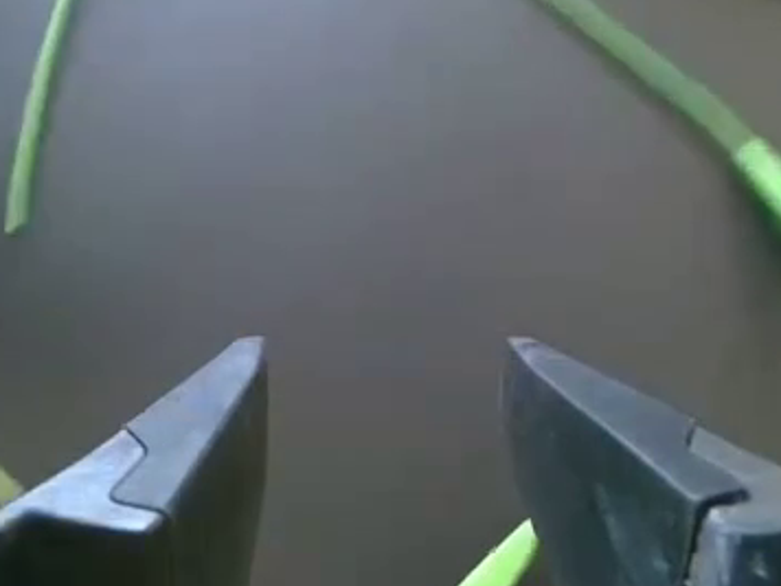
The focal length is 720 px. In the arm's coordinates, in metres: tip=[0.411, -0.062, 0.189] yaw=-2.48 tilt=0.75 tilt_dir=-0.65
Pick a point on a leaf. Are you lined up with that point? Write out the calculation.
Leaf: at (499, 582)
Going straight down, the gripper lands at: (469, 460)
Offset right in the image ≈ 0.008 m
Offset up in the image ≈ -0.045 m
Image right, in the arm's axes = (cos(yaw), sin(yaw)) = (cos(-2.48), sin(-2.48)) = (-0.789, -0.614)
Image up, in the arm's axes = (-sin(yaw), cos(yaw)) = (0.614, -0.789)
Move = offset right · image right + offset up · image up = 0.008 · (-0.789, -0.614) + (-0.045) · (0.614, -0.789) = (-0.034, 0.031) m
New position = tip + move = (0.411, -0.062) + (-0.034, 0.031) = (0.377, -0.031) m
Distance to move = √((-0.034)² + 0.031²) = 0.046 m
Lined up (within 0.02 m)? 0.046 ≥ 0.02, so no
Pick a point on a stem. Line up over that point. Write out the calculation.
Stem: at (49, 55)
Going straight down, the gripper lands at: (469, 460)
Offset right in the image ≈ -0.220 m
Offset up in the image ≈ 0.221 m
Image right, in the arm's axes = (cos(yaw), sin(yaw)) = (cos(-2.48), sin(-2.48)) = (-0.789, -0.614)
Image up, in the arm's axes = (-sin(yaw), cos(yaw)) = (0.614, -0.789)
Move = offset right · image right + offset up · image up = -0.220 · (-0.789, -0.614) + 0.221 · (0.614, -0.789) = (0.309, -0.039) m
New position = tip + move = (0.411, -0.062) + (0.309, -0.039) = (0.720, -0.101) m
Distance to move = √(0.309² + (-0.039)²) = 0.311 m
Lined up already (within 0.02 m)? 0.311 ≥ 0.02, so no
